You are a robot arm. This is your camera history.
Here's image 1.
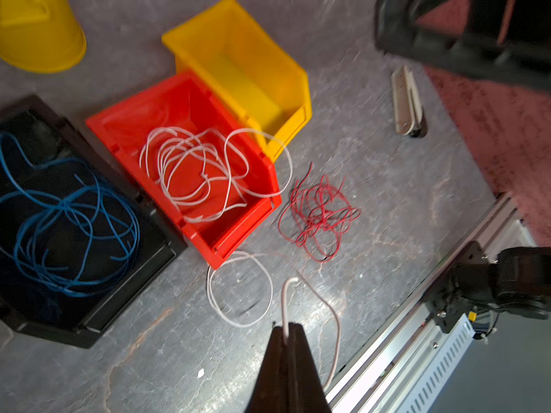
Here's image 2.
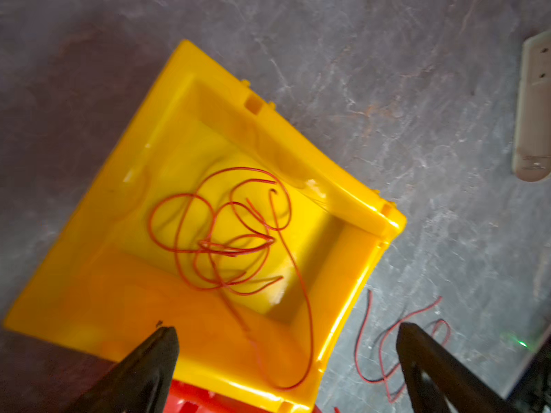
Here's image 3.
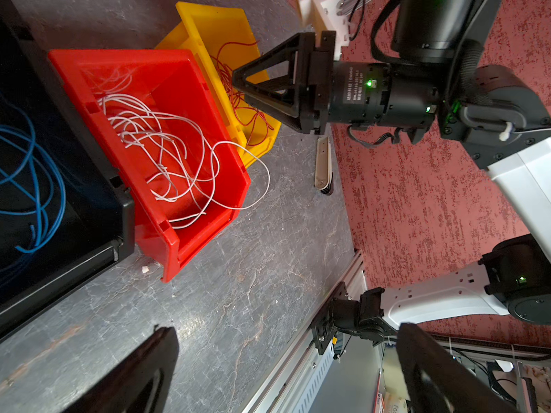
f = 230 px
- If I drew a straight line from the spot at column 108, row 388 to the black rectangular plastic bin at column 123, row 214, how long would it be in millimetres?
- 135 mm.
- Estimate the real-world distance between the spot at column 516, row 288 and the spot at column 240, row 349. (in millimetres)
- 375 mm.
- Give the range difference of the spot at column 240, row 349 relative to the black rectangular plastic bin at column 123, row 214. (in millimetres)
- 159 mm.
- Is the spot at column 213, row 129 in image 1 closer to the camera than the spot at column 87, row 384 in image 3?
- No.
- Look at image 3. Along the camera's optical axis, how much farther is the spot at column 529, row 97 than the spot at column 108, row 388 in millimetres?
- 114 mm.
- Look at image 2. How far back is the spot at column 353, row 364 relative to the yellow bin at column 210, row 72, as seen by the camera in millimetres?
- 136 mm.
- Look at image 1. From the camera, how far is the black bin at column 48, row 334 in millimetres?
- 192 mm.
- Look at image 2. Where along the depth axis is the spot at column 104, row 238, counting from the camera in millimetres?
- 102 mm.
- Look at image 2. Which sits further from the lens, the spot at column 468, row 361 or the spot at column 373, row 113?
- The spot at column 468, row 361.
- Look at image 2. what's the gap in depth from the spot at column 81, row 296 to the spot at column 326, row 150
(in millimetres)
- 97 mm.
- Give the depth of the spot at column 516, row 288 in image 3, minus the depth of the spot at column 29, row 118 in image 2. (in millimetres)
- 138 mm.
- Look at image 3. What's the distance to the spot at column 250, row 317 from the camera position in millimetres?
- 360 mm.
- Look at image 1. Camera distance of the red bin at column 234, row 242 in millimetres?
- 285 mm.
